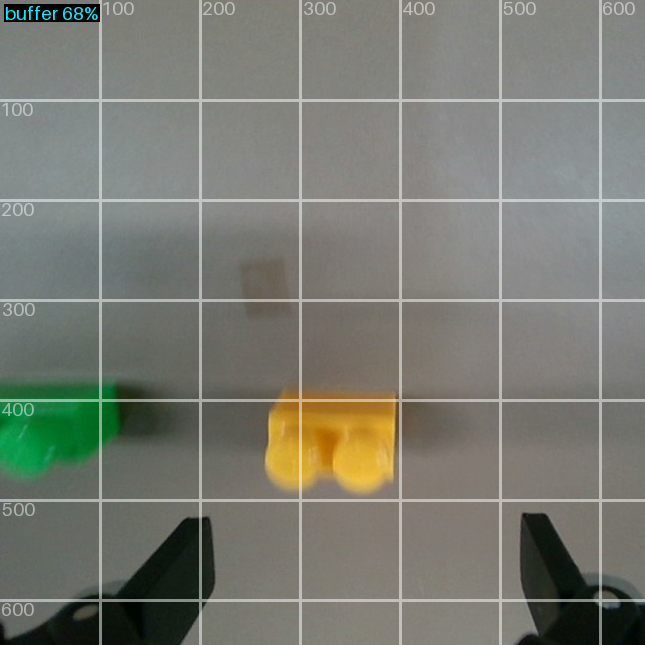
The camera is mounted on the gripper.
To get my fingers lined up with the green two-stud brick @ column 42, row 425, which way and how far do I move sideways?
left 15.8 centimetres

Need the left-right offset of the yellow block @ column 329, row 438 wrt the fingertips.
left 2.6 centimetres

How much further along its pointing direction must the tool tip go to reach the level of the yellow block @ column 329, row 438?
9.7 centimetres

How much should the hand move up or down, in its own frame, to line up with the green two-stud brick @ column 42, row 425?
up 1.0 centimetres

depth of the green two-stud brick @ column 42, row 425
24.1 centimetres

